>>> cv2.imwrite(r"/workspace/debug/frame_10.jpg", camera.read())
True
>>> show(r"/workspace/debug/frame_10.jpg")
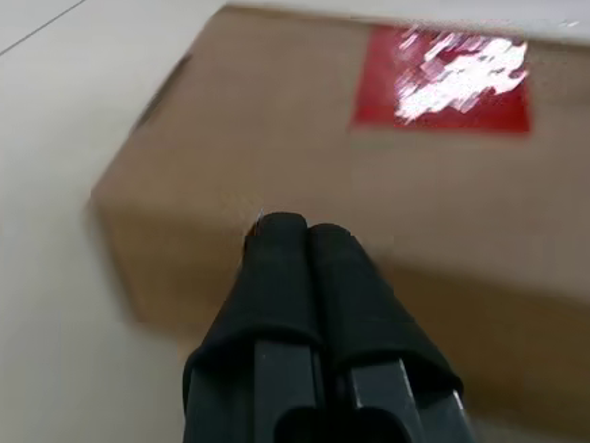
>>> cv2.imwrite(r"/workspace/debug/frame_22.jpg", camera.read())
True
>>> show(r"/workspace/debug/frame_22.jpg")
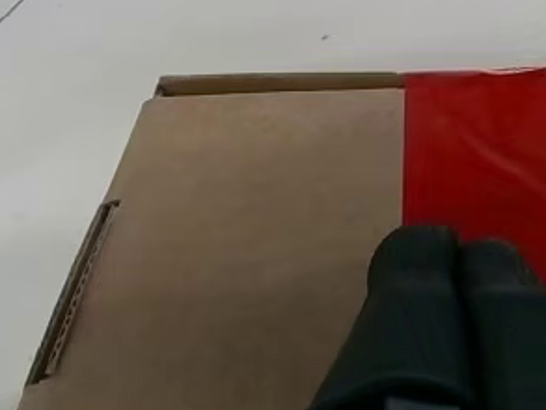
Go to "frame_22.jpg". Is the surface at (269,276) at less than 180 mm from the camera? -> yes
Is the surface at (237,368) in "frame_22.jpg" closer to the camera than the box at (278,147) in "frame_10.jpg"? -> yes
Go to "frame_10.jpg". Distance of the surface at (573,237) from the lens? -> approx. 103 mm
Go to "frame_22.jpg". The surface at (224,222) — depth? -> approx. 125 mm
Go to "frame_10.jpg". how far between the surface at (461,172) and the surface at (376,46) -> approx. 51 mm
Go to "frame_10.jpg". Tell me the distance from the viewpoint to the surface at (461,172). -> approx. 117 mm
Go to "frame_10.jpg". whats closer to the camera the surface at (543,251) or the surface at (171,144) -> the surface at (543,251)
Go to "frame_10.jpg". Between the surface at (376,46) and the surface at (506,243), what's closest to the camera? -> the surface at (506,243)
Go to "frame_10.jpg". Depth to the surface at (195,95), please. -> approx. 136 mm
